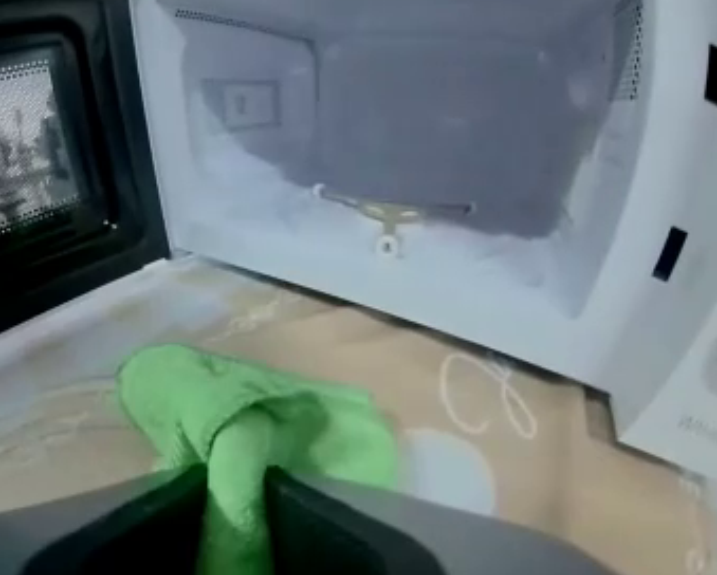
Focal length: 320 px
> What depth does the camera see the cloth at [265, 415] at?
0.104 meters
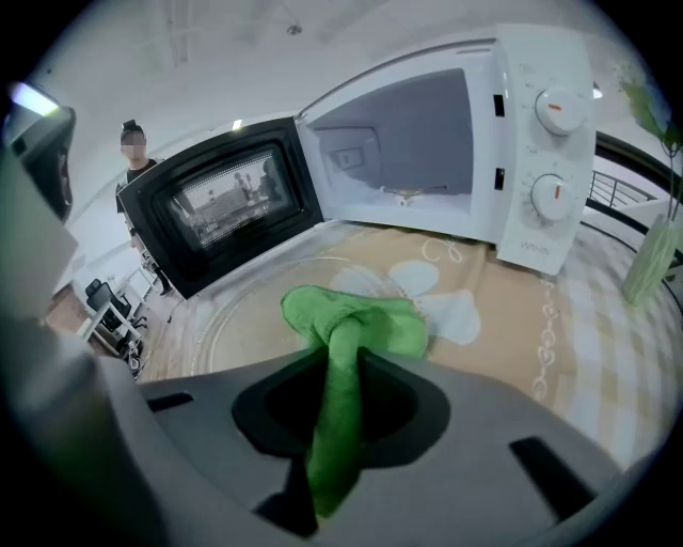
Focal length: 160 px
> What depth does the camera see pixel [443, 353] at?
0.101 meters
